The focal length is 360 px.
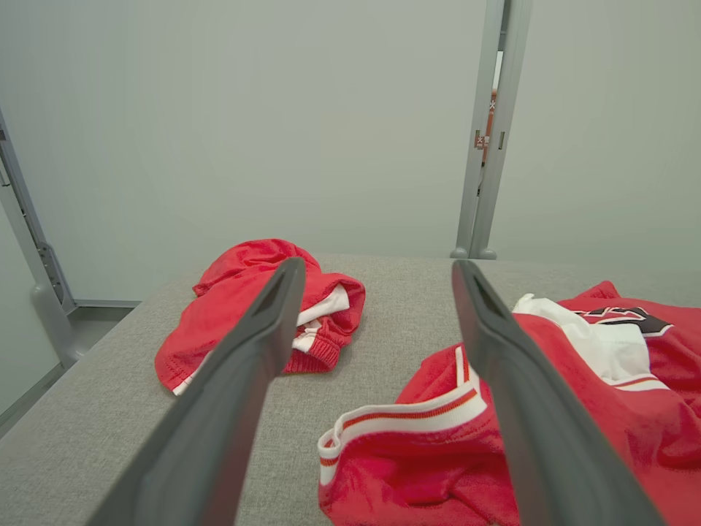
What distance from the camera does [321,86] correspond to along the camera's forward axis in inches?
26.49

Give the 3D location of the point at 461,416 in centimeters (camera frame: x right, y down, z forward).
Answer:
(5.5, 7.6, 17.7)

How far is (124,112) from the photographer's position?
28.12 inches

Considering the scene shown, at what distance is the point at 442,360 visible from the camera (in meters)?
0.252

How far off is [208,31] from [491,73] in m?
0.529

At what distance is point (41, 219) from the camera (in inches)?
32.72

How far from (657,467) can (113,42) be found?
0.945 metres

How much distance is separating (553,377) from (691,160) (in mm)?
930

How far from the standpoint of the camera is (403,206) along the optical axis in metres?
0.772

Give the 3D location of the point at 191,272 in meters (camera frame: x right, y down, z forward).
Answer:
(-0.211, 0.012, 0.484)

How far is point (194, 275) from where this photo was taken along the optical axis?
1.552 feet

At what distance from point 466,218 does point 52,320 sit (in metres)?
0.839

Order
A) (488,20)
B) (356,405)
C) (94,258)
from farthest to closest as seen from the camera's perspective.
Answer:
(94,258), (488,20), (356,405)

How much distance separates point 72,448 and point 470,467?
0.265 meters

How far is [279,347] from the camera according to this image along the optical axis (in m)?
0.086

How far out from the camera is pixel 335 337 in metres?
0.287

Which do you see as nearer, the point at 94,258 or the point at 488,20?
the point at 488,20

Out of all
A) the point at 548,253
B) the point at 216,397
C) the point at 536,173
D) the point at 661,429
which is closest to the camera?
the point at 216,397

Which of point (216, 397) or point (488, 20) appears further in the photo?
point (488, 20)

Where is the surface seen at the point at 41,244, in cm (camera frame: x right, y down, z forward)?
(-72.4, -4.4, 84.4)

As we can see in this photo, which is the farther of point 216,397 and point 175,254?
point 175,254

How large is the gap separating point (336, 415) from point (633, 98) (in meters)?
0.790

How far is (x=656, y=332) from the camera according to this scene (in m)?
0.251
